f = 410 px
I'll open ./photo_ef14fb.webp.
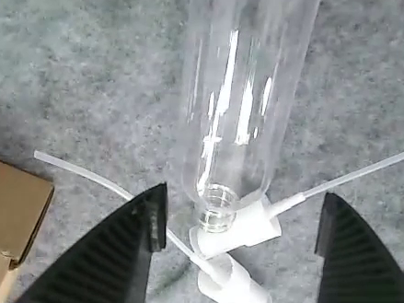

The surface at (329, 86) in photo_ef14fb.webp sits 18.0 centimetres from the camera.
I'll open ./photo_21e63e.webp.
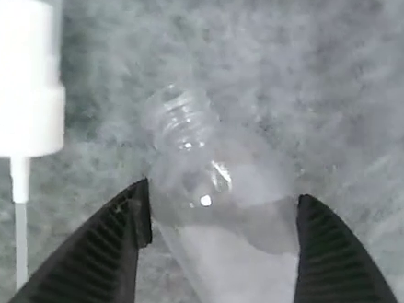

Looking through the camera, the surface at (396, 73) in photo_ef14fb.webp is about 17.8 centimetres away.
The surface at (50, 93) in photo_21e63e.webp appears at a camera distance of 11.4 centimetres.
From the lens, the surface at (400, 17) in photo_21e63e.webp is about 14.7 centimetres away.
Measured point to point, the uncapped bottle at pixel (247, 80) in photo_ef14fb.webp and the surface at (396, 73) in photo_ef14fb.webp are 6.5 centimetres apart.
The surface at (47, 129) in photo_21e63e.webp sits 11.5 centimetres from the camera.
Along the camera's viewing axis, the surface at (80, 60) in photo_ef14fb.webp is 17.6 centimetres out.
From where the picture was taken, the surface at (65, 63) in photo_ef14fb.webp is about 17.7 centimetres away.
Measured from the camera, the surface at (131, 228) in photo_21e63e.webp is 11.6 centimetres away.
